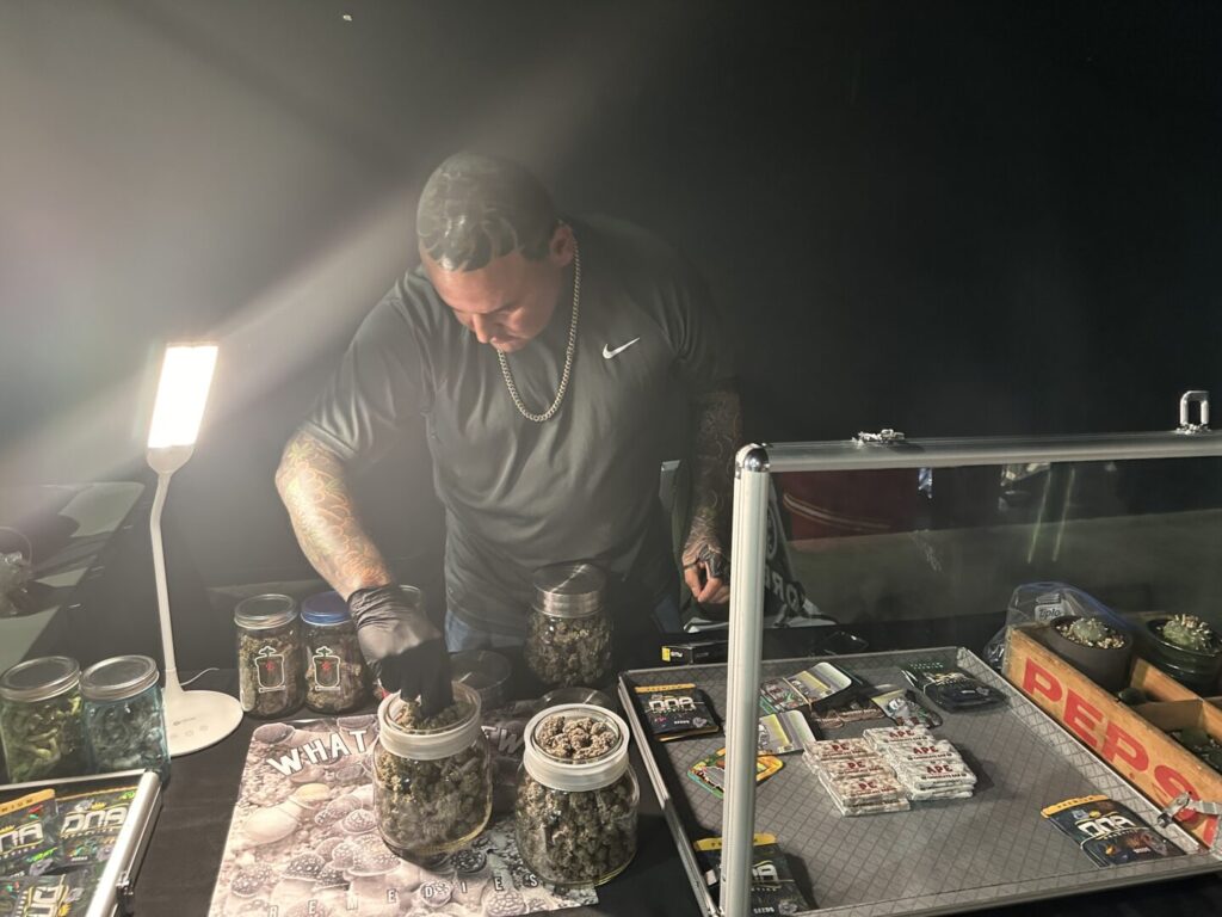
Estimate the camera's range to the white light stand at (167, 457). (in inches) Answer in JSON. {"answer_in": 46.2}
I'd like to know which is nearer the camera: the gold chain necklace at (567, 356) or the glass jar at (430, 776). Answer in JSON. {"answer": "glass jar"}
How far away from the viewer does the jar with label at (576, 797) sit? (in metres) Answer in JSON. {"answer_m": 0.981}
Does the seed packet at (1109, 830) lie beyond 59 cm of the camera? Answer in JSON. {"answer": true}
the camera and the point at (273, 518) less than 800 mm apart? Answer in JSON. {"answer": false}
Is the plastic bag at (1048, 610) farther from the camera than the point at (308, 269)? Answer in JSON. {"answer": true}
